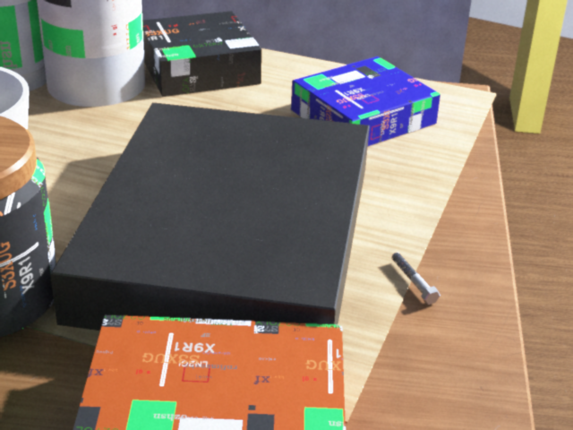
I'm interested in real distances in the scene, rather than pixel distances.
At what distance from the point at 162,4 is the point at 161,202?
0.657 m

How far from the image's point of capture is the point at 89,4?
0.694 m

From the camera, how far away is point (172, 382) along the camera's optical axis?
45.7 centimetres

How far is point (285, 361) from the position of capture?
472 mm

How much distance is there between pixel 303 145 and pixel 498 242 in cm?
13.8

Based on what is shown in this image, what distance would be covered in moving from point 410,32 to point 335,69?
437 mm

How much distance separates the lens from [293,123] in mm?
653

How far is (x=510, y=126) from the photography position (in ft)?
8.690

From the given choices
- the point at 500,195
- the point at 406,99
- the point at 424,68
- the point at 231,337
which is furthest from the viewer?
the point at 424,68

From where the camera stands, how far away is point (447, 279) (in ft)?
1.899

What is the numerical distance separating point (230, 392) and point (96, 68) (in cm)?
34.9

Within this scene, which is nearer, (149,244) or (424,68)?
(149,244)

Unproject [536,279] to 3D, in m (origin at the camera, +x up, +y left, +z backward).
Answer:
(-0.137, -0.535, -2.089)

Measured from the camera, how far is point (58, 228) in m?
0.606

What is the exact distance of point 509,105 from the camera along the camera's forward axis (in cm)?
275.3

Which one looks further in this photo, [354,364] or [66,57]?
[66,57]

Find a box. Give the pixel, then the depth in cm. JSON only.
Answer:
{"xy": [367, 98], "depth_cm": 70.8}

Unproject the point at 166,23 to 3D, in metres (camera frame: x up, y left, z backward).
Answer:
(0.156, 0.097, -0.795)
